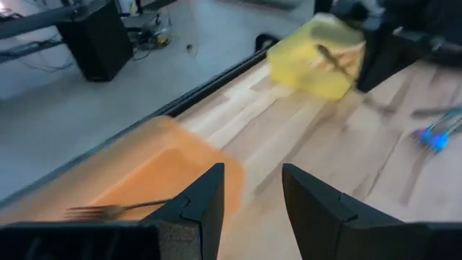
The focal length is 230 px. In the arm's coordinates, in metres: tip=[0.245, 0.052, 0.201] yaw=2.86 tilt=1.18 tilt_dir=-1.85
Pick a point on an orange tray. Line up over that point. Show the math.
Orange tray: at (155, 170)
Spot straight below the gripper: below the picture
Gap right in the picture ≈ -0.143 m
Gap up in the picture ≈ 0.177 m
Picture right, in the arm's axes = (cos(yaw), sin(yaw)) = (cos(2.86), sin(2.86)) = (-0.961, 0.278)
Picture up, in the arm's axes = (-sin(yaw), cos(yaw)) = (-0.278, -0.961)
Move = gap right × picture right + gap up × picture up = -0.143 × (-0.961, 0.278) + 0.177 × (-0.278, -0.961) = (0.088, -0.210) m
Target = tip + move = (0.245, 0.052) + (0.088, -0.210) = (0.333, -0.158) m
Length of the move = √(0.088² + (-0.210)²) = 0.228 m
Lined up to begin with (within 0.02 m)? 0.228 ≥ 0.02, so no
